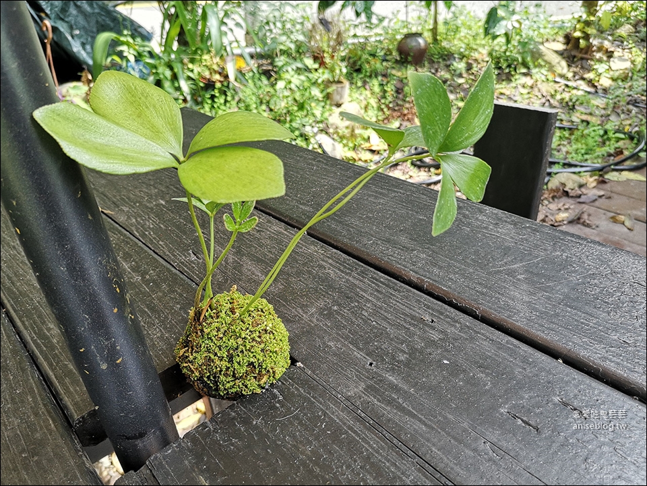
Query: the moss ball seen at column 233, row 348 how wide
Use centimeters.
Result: 7.5
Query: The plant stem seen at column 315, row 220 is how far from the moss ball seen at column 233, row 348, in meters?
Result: 0.122
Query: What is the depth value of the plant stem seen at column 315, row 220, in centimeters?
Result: 45.4
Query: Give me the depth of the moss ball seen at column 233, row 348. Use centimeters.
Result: 51.0
